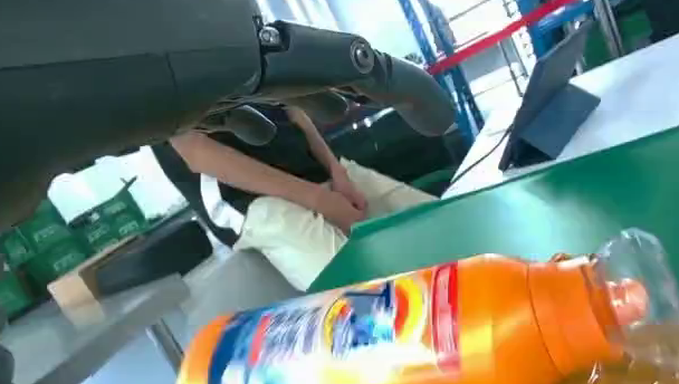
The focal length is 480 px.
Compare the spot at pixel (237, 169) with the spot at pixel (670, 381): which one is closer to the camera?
spot at pixel (670, 381)
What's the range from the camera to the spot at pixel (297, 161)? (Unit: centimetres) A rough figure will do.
112
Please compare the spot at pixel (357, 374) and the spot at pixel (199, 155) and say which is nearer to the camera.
spot at pixel (357, 374)
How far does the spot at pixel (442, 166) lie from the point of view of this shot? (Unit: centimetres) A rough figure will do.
186
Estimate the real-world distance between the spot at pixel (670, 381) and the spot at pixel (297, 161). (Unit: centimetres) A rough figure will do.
95
